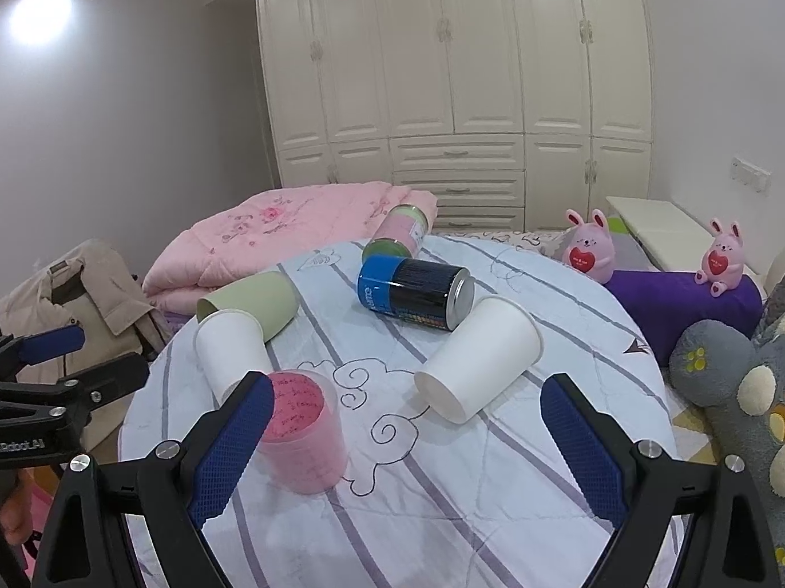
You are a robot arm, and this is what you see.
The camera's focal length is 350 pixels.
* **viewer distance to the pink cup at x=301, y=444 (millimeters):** 178
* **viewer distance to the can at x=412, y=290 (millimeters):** 344
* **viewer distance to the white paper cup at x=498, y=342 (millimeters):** 247
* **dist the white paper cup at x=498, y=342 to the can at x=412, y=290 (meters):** 0.119
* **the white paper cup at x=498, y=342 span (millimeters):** 101
